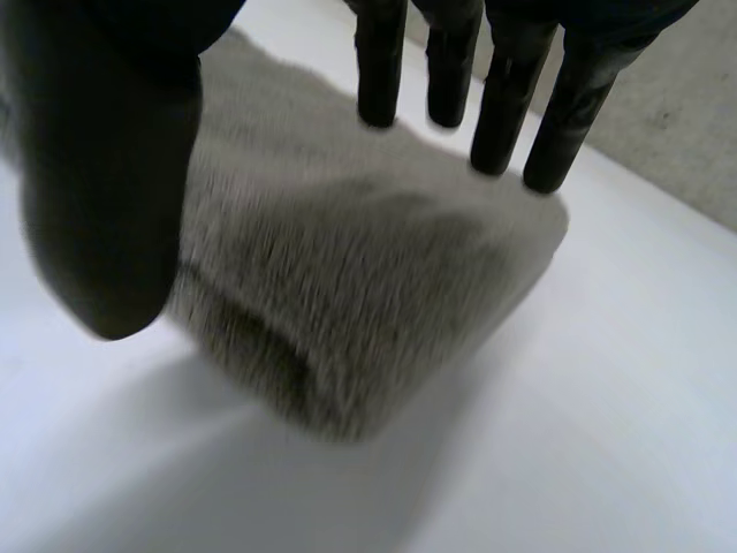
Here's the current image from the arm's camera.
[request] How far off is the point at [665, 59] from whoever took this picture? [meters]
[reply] 0.559 meters.
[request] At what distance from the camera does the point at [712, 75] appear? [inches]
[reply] 21.1 inches.
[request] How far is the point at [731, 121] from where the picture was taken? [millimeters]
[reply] 537 millimeters.
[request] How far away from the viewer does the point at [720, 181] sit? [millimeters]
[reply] 560 millimeters.
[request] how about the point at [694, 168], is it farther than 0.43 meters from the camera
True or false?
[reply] True.
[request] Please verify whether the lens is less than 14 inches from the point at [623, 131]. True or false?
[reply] False.
